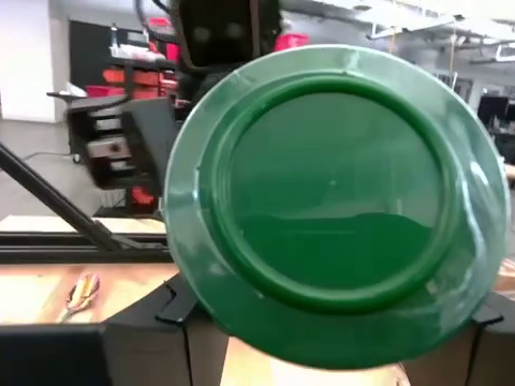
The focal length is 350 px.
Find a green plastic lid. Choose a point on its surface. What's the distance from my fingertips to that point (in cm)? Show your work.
Where the fingertips would meet: pixel (304, 254), depth ≈ 10.9 cm
Green plastic lid: pixel (335, 250), depth ≈ 5.9 cm
Ahead = object depth − fingertip depth = 5.9 − 10.9 = -5.0 cm
Right of the fingertips ≈ 0.0 cm
Down from the fingertips ≈ -0.9 cm
Distance = √(ahead² + right² + down²) = √((-5.0)² + 0.0² + (-0.9)²) = 5.1 cm
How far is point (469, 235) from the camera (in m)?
0.060
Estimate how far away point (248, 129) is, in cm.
6.3
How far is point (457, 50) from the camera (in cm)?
472.5
